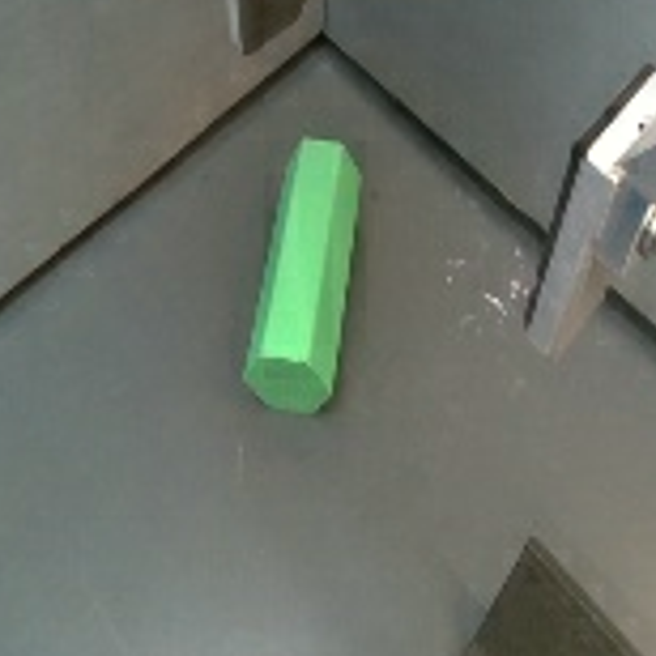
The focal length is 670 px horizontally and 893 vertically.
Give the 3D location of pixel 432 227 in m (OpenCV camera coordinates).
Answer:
(0.057, -0.041, 0.363)

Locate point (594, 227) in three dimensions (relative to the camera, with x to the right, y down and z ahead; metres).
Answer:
(0.045, -0.013, 0.110)

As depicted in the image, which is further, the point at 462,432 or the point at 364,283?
the point at 364,283

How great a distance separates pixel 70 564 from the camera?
11.51 inches

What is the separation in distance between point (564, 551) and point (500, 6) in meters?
0.22

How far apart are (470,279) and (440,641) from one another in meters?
0.14

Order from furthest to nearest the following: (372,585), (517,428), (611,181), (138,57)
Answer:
(138,57)
(517,428)
(372,585)
(611,181)

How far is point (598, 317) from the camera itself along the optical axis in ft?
1.09

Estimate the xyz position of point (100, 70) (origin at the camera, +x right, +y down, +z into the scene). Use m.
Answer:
(-0.122, -0.104, 0.356)

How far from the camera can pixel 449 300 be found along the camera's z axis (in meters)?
0.34

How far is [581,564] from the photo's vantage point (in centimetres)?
28.3

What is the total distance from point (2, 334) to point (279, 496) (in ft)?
0.52

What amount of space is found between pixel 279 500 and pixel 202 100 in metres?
0.19

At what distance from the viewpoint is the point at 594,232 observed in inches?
4.34

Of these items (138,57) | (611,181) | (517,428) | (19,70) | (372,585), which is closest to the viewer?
(611,181)

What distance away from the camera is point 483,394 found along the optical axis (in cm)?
31.9

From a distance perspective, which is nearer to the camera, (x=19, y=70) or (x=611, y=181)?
(x=611, y=181)

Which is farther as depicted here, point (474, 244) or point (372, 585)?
point (474, 244)

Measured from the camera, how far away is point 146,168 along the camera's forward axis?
0.37 metres

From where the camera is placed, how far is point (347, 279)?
32.6 cm

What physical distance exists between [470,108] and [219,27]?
15.0cm

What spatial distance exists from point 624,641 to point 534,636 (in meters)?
0.03

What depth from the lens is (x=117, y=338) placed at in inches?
13.37
